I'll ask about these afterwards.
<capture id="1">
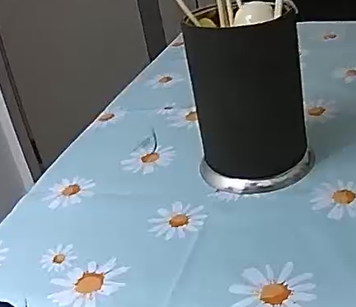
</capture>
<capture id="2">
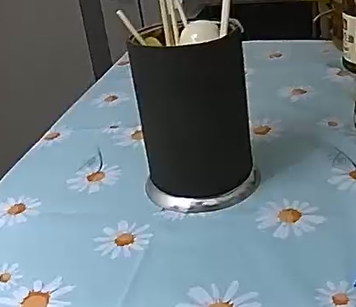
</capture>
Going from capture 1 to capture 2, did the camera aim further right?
yes
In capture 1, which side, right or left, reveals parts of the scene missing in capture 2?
left
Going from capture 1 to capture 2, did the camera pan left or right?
right
